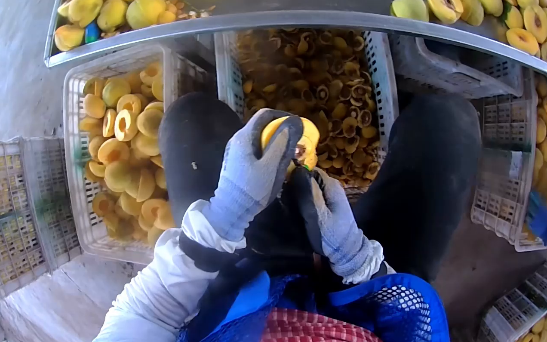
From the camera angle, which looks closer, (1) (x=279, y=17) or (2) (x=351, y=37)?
(1) (x=279, y=17)

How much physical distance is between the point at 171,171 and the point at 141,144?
17.1 centimetres

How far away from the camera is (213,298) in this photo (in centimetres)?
33.3

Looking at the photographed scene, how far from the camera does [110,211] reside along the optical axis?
2.154 feet

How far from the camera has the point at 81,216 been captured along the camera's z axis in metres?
0.587

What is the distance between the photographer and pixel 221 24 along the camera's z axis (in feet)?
1.028

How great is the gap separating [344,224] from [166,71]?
46.8 centimetres

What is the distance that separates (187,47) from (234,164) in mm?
415

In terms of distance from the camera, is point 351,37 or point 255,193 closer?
point 255,193

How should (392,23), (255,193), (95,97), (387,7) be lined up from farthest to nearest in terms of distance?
(95,97)
(387,7)
(392,23)
(255,193)

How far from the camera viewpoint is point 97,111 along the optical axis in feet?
1.818

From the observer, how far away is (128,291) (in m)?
0.260

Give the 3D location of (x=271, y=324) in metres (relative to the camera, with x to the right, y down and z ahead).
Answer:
(0.003, 0.173, 0.263)

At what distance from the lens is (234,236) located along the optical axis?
0.262m

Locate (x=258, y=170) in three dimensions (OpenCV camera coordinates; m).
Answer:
(-0.014, 0.000, 0.248)

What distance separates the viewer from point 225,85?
499mm

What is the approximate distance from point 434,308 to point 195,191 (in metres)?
0.363

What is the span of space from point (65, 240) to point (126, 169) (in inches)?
21.60

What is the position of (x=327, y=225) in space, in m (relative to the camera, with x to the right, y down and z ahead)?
(0.056, 0.056, 0.263)

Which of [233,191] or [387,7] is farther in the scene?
[387,7]

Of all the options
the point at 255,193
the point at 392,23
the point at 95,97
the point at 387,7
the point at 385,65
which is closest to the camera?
the point at 255,193

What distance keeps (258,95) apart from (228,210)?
1.446 ft

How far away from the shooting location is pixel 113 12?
13.02 inches
